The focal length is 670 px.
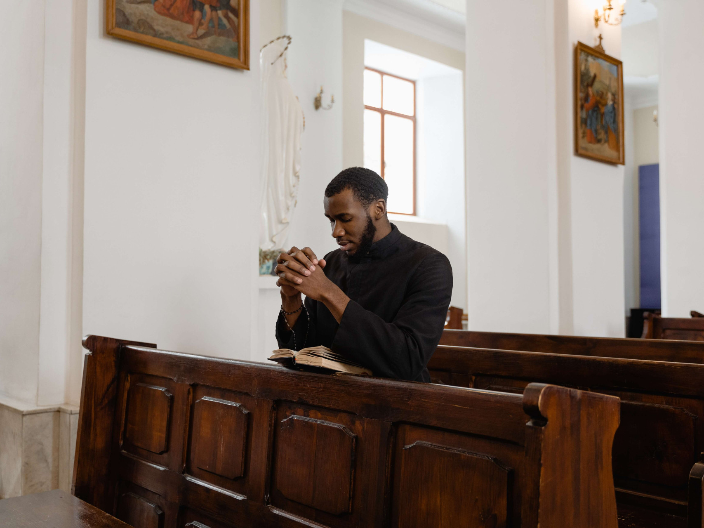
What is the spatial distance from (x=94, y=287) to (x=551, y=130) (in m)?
3.41

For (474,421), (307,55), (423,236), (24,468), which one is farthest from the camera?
(423,236)

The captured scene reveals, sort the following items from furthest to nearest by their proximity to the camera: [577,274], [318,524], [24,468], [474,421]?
1. [577,274]
2. [24,468]
3. [318,524]
4. [474,421]

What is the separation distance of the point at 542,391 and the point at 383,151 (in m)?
9.88

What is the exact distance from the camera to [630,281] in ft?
45.2

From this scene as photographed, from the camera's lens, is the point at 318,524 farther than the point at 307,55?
No

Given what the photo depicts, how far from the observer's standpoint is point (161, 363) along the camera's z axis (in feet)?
7.90

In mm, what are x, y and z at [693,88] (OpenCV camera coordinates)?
(3925, -2024, 7645)

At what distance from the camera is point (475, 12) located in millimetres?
5240

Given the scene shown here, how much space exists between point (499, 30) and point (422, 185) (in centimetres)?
645

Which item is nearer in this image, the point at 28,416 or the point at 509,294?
the point at 28,416

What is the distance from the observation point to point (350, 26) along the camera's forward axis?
31.2ft

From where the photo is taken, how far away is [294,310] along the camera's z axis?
2290mm

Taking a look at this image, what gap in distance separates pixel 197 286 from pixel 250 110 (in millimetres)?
974

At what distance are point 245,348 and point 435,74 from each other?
8.88 m

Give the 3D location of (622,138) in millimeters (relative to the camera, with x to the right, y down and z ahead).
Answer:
(2205, -1021, 5433)

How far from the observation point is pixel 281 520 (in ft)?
6.18

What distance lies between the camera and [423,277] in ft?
7.20

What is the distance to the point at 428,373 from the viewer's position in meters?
2.36

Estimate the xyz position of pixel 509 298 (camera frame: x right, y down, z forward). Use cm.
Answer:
(119, 26, 504)

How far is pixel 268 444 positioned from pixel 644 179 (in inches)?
521

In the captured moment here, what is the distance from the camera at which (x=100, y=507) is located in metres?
2.48

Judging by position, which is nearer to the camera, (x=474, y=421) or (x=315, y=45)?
(x=474, y=421)
